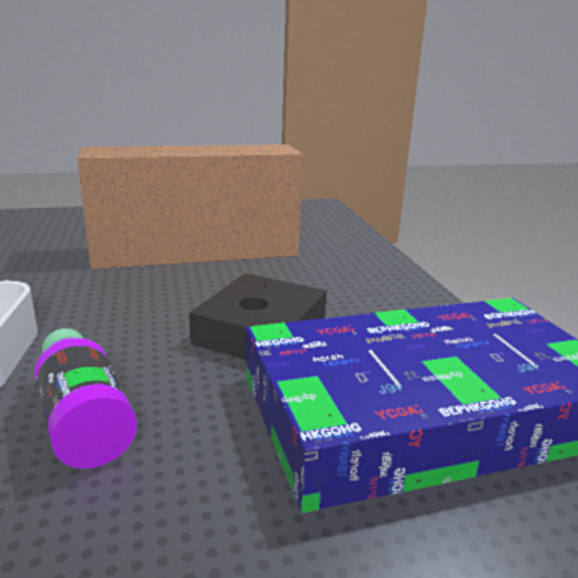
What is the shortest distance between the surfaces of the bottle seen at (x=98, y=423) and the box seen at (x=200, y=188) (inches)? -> 8.3 in
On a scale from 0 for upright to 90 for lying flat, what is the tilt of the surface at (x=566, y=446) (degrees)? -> 0 degrees
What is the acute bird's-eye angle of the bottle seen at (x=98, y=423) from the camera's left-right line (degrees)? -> 60 degrees
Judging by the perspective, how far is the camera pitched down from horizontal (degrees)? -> 24 degrees
